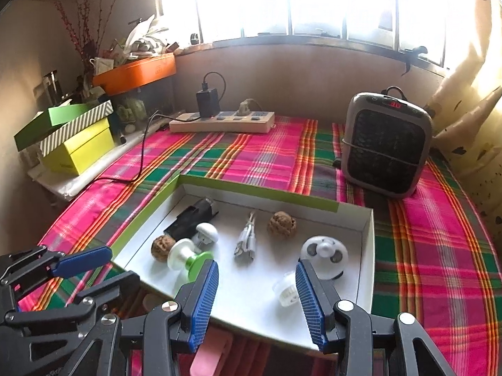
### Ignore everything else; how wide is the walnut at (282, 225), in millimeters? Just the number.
27

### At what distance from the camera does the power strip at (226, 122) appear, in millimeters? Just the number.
436

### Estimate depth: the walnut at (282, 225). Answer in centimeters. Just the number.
20.6

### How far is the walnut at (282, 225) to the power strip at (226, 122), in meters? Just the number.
0.323

